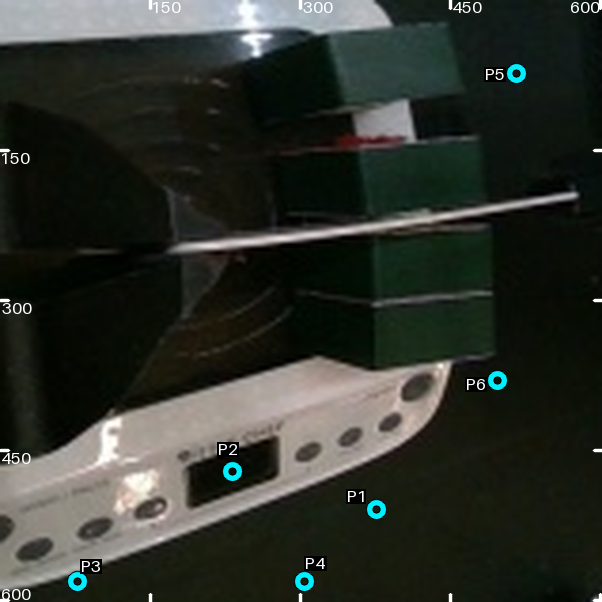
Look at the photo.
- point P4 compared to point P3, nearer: point P3
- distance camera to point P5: 28.2 cm
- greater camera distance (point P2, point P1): point P1
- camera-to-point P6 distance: 30.4 cm
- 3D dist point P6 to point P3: 16.8 cm
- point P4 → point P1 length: 3.9 cm
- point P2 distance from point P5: 20.7 cm
